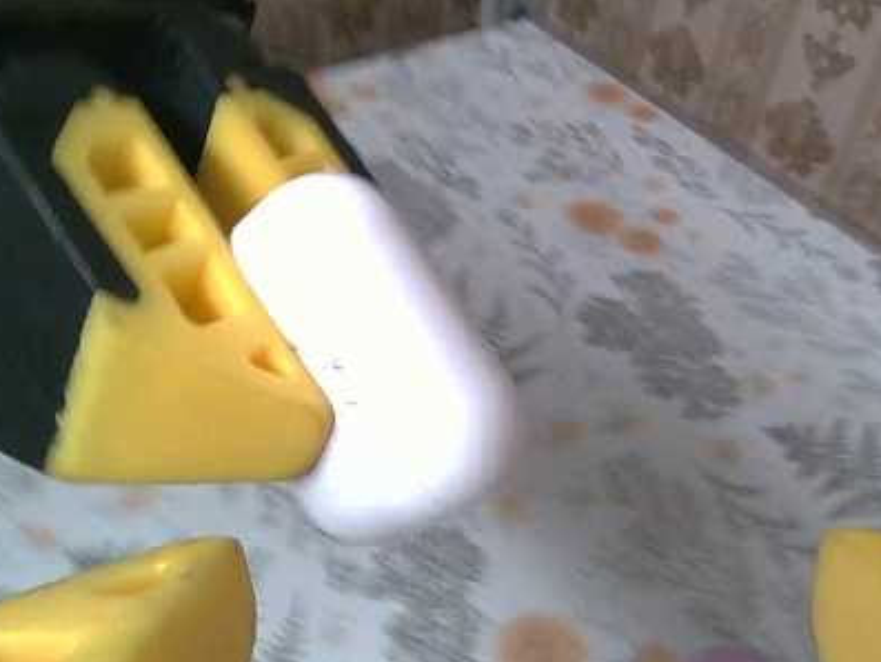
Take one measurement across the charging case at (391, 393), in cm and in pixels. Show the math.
True size: about 5.7 cm
Endpoints: (336, 177), (426, 525)
Apparent size = sqrt((426 - 336)^2 + (525 - 177)^2) = 359 px
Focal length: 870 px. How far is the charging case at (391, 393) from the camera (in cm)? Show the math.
Depth = focal length * true size / apparent size = 870 * 5.7 / 359 = 13.8 cm
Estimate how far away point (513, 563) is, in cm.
42.6
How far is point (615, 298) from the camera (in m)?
0.58
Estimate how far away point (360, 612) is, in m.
0.40
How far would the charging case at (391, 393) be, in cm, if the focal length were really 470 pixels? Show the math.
Depth = focal length * true size / apparent size = 470 * 5.7 / 359 = 7.5 cm
